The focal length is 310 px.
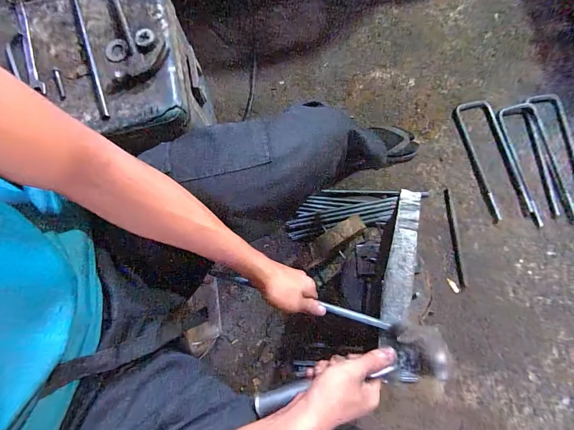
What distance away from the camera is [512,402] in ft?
2.582

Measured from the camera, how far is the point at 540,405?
2.570ft

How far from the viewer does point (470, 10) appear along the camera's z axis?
1.004 metres

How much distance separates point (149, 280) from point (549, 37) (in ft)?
4.316

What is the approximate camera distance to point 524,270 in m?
0.848

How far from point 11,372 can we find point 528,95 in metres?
1.258

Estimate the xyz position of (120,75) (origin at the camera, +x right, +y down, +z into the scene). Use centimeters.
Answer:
(-29.5, -24.7, 54.7)

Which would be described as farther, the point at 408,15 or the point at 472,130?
the point at 408,15

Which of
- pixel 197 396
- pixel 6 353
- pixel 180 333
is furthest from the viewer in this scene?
pixel 180 333

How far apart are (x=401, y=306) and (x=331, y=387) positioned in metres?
0.201

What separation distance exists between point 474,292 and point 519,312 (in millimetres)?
130

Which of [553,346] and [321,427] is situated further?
[553,346]

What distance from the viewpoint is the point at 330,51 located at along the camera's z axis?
0.984m

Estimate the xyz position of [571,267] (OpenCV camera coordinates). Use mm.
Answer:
(780, 144, 845)

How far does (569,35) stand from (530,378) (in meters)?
1.023

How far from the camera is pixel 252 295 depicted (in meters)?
0.846

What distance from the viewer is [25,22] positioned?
589 mm

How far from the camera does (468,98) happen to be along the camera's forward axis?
36.49 inches

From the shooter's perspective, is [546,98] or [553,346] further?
[546,98]

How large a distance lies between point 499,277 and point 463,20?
814mm

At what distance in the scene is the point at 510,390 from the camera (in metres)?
0.790

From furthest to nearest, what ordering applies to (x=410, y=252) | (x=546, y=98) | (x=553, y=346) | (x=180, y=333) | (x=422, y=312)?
(x=546, y=98) > (x=553, y=346) > (x=422, y=312) > (x=410, y=252) > (x=180, y=333)

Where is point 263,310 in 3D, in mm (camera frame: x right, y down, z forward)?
(-65, 259, 838)
